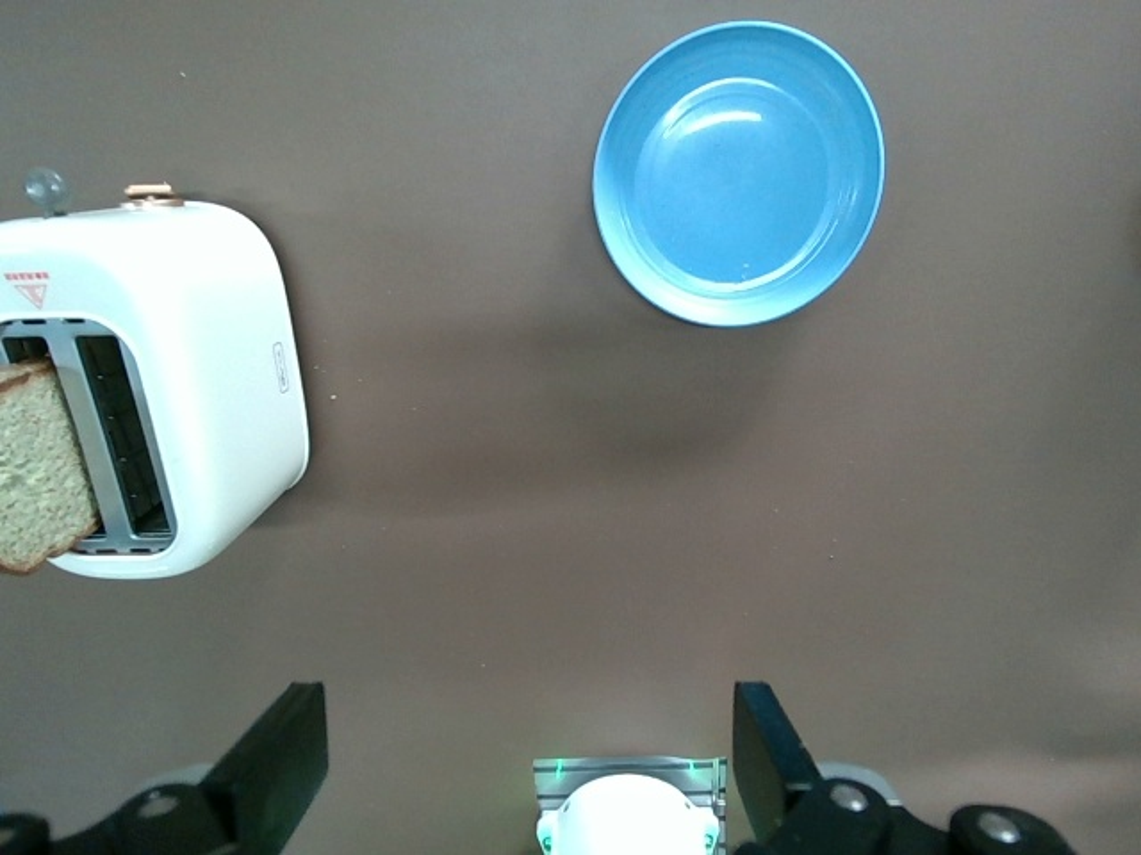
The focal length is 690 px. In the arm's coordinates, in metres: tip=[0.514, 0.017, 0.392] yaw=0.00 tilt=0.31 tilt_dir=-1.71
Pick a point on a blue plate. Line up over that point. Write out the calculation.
Blue plate: pixel (738, 164)
Going straight down, the gripper lands at: (583, 317)
Gap right in the image ≈ 0.112 m
Gap up in the image ≈ 0.108 m
Image right, in the arm's axes = (cos(yaw), sin(yaw)) = (cos(0.00), sin(0.00)) = (1.000, 0.000)
Image up, in the arm's axes = (-sin(yaw), cos(yaw)) = (0.000, 1.000)
Move = gap right × image right + gap up × image up = 0.112 × (1.000, 0.000) + 0.108 × (0.000, 1.000) = (0.112, 0.108) m
New position = tip + move = (0.514, 0.017) + (0.112, 0.108) = (0.626, 0.125) m
Distance to move = √(0.112² + 0.108²) = 0.156 m
Lined up before the move (within 0.02 m)? 0.156 ≥ 0.02, so no
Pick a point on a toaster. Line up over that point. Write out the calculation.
Toaster: pixel (152, 298)
Going straight down, the gripper lands at: (583, 317)
Gap right in the image ≈ -0.233 m
Gap up in the image ≈ 0.050 m
Image right, in the arm's axes = (cos(yaw), sin(yaw)) = (cos(0.00), sin(0.00)) = (1.000, 0.000)
Image up, in the arm's axes = (-sin(yaw), cos(yaw)) = (0.000, 1.000)
Move = gap right × image right + gap up × image up = -0.233 × (1.000, 0.000) + 0.050 × (0.000, 1.000) = (-0.233, 0.050) m
New position = tip + move = (0.514, 0.017) + (-0.233, 0.050) = (0.281, 0.067) m
Distance to move = √((-0.233)² + 0.050²) = 0.238 m
Lined up before the move (within 0.02 m)? 0.238 ≥ 0.02, so no
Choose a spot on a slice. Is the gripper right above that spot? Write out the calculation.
Slice: pixel (49, 512)
Going straight down, the gripper lands at: (583, 317)
Gap right in the image ≈ -0.304 m
Gap up in the image ≈ -0.065 m
Image right, in the arm's axes = (cos(yaw), sin(yaw)) = (cos(0.00), sin(0.00)) = (1.000, 0.000)
Image up, in the arm's axes = (-sin(yaw), cos(yaw)) = (0.000, 1.000)
Move = gap right × image right + gap up × image up = -0.304 × (1.000, 0.000) + (-0.065) × (0.000, 1.000) = (-0.304, -0.065) m
New position = tip + move = (0.514, 0.017) + (-0.304, -0.065) = (0.210, -0.048) m
Distance to move = √((-0.304)² + (-0.065)²) = 0.311 m
Lined up (within 0.02 m)? 0.311 ≥ 0.02, so no
